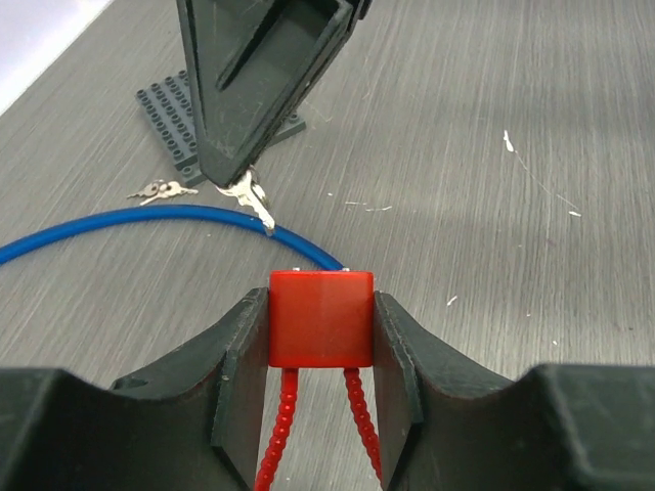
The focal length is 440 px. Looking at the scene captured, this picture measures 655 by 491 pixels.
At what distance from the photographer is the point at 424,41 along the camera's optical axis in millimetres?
488

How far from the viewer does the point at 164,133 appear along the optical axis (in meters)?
0.421

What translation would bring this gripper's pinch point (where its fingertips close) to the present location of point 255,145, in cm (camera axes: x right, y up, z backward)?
(-2.4, 5.6, -1.7)

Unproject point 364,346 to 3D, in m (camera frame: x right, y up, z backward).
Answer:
(0.011, -0.031, -0.136)

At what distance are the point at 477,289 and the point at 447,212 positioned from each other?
0.072 metres

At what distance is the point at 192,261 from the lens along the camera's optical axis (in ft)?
1.183

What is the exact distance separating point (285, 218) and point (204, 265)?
0.077 m

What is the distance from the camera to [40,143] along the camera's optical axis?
18.47 inches

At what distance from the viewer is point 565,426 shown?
0.111 feet

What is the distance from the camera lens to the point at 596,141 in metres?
0.380

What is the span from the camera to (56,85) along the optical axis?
0.526 metres

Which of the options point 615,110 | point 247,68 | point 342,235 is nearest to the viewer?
point 247,68

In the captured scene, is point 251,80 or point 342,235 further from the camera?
point 342,235

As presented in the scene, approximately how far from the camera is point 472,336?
0.299 metres

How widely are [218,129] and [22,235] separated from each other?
334mm

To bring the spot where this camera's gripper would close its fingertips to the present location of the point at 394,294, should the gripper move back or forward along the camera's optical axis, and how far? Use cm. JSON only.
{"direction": "forward", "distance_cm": 17.3}

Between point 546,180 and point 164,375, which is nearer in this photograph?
point 164,375

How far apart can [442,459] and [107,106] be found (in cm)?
53.5

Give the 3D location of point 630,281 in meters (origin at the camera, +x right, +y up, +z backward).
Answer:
(0.211, -0.025, -0.306)

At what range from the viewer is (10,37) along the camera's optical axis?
0.532 meters

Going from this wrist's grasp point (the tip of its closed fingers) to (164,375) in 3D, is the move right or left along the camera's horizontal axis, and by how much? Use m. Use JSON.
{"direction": "left", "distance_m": 0.025}

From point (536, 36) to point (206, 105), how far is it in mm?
443

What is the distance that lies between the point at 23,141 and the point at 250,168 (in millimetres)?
431

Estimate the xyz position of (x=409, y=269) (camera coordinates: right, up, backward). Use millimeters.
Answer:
(62, -18, -333)

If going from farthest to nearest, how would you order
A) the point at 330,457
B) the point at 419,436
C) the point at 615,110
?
the point at 615,110 → the point at 330,457 → the point at 419,436

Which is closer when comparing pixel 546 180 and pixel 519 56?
pixel 546 180

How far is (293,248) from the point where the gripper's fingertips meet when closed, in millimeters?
205
